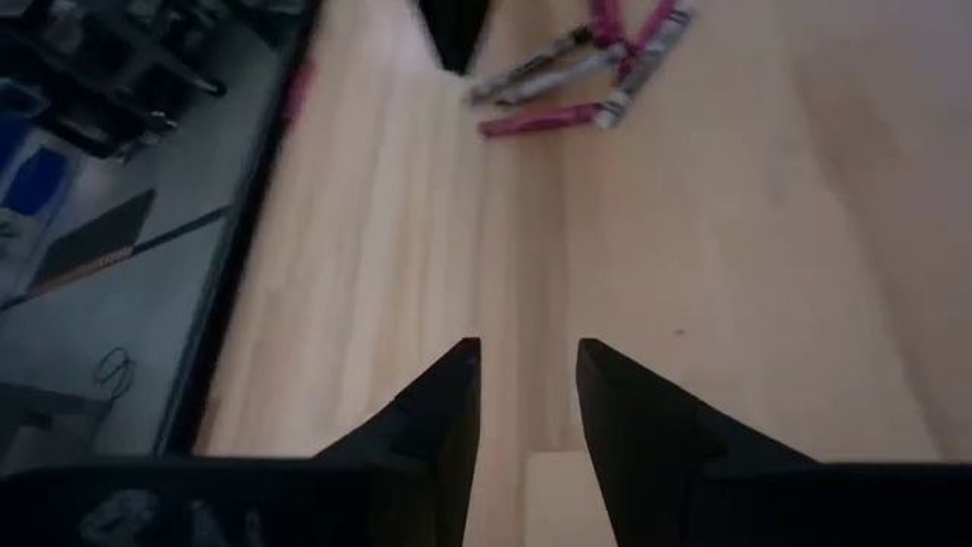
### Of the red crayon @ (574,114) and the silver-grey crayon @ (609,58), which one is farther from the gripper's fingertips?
The silver-grey crayon

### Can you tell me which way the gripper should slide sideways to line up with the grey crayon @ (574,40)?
Right

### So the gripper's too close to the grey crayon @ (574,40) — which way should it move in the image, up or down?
Down

